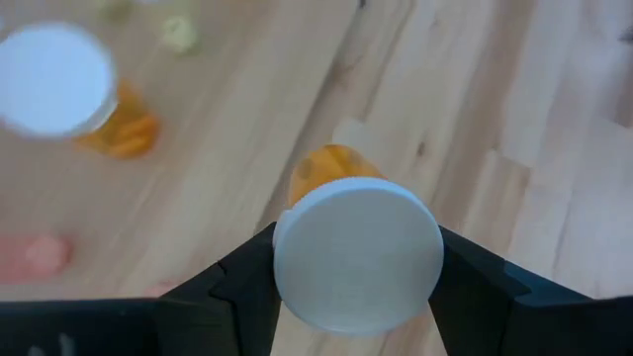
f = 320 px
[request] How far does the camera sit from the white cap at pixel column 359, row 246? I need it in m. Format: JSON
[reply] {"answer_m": 0.082}
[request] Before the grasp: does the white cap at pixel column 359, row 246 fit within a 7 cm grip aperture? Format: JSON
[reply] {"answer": true}
